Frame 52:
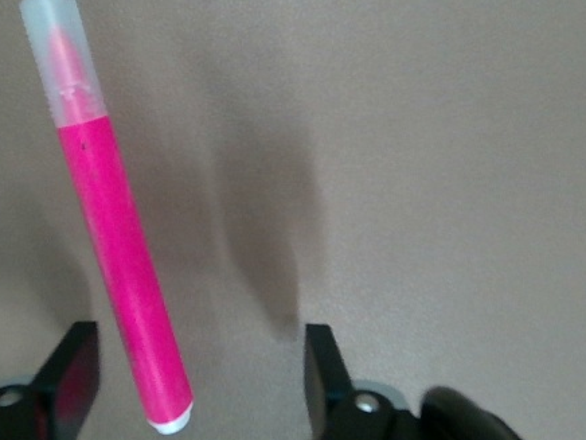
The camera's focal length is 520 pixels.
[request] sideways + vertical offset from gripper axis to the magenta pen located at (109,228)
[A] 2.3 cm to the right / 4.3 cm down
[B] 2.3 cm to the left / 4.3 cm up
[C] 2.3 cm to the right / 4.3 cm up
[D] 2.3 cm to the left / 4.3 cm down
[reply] B
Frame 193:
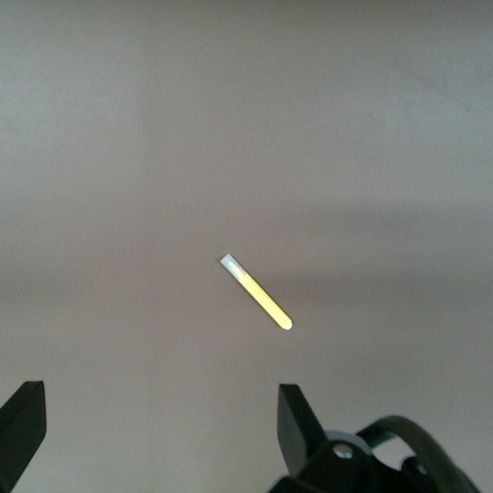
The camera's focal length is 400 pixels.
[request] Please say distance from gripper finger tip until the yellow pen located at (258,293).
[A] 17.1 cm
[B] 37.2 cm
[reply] B
